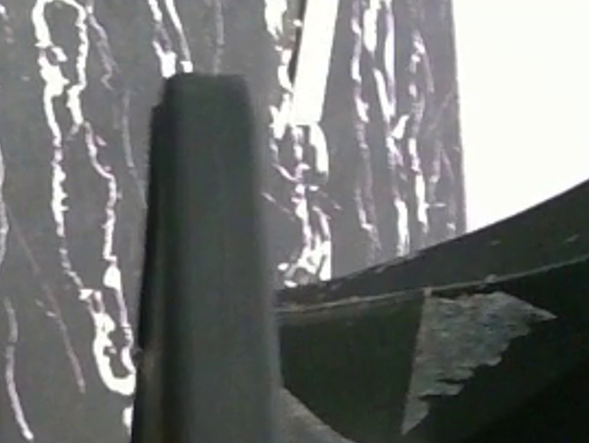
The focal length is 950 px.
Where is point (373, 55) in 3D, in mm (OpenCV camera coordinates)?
(39, -87, 518)

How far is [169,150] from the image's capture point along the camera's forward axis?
0.109 m

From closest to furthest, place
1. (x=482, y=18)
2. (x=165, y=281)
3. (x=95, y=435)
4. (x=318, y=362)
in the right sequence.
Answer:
(x=165, y=281) → (x=318, y=362) → (x=95, y=435) → (x=482, y=18)

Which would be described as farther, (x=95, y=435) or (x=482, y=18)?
(x=482, y=18)

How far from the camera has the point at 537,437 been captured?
20.4 cm

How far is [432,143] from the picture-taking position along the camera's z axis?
60.3 cm

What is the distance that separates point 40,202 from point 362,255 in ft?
0.827

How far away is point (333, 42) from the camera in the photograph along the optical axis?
0.472 m

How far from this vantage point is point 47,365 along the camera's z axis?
0.282 metres

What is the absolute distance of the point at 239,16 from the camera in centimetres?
39.0

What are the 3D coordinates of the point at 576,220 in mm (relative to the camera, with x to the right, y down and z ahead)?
(50, 0, 185)

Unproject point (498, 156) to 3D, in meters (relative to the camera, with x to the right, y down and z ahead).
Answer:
(0.135, -0.043, 0.687)

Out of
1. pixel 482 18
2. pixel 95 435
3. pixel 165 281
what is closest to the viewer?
pixel 165 281

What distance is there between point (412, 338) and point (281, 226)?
23.8 centimetres

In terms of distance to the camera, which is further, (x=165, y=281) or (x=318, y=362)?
(x=318, y=362)

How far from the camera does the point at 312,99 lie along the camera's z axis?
444 mm

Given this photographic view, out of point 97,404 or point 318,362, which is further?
point 97,404

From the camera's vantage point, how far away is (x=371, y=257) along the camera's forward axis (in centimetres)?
51.7

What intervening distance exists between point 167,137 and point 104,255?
0.205 meters

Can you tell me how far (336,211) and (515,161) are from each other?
9.67 inches

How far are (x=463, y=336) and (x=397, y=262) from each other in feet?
0.062

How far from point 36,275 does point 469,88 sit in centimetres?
44.6

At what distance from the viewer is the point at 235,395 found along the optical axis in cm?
9.5
